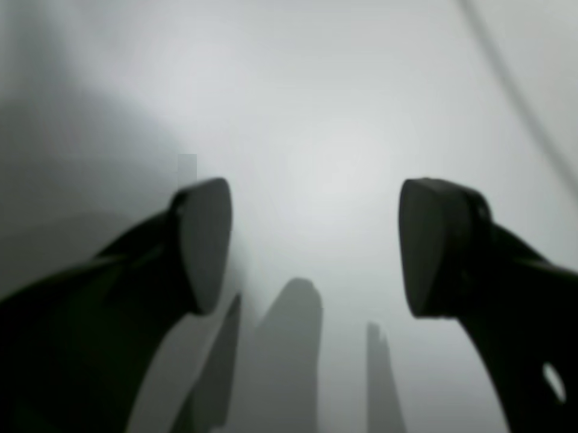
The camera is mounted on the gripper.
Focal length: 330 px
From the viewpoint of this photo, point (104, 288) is 64 millimeters away.
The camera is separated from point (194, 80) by 186 millimeters.
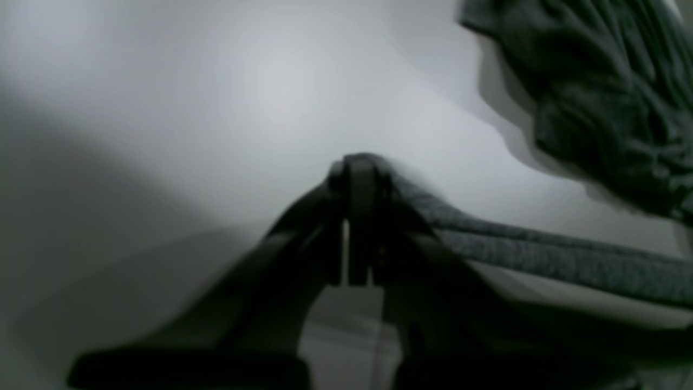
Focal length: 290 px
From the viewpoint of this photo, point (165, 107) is 161 millimeters away.
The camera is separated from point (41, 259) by 135 millimeters.
